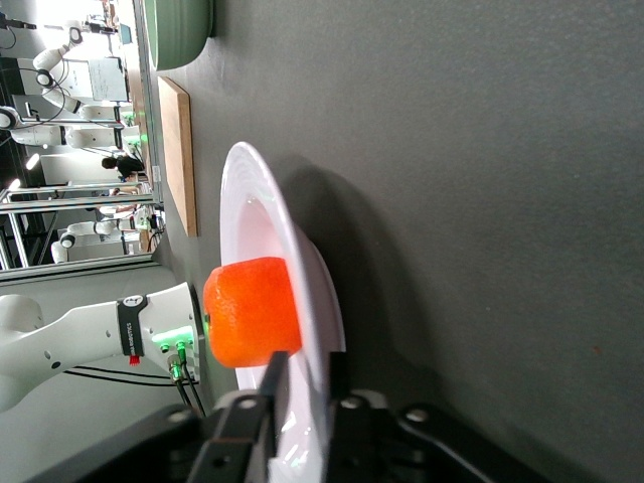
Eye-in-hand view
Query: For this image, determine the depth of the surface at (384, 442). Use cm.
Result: 11 centimetres
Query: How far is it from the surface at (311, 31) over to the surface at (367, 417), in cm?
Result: 18 centimetres
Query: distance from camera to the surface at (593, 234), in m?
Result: 0.09 metres
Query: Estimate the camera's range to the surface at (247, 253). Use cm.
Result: 28 centimetres
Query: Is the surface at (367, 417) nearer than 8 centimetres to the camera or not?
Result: no
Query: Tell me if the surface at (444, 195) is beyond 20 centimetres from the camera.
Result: no
